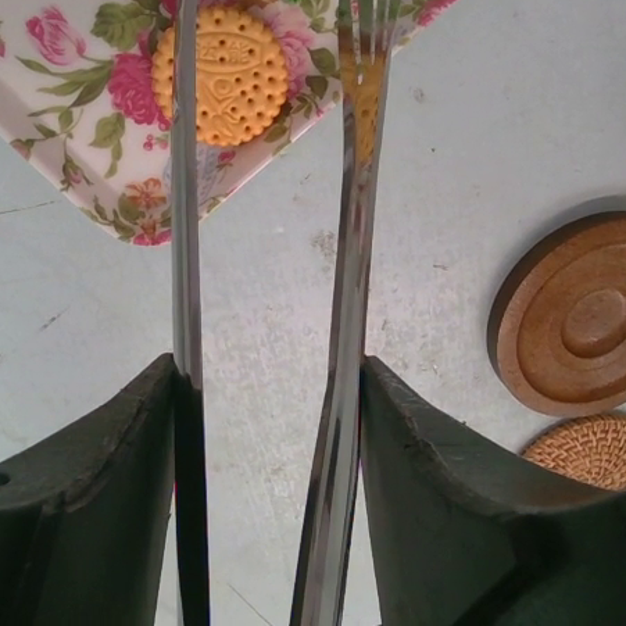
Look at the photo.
> If you were aiming the camera, would you swing it left or right to put the flowered tray near (29, 29) dead centre?
left
> If the camera were level and pointing due south, would the flowered tray near (29, 29) be toward the east or west?
east
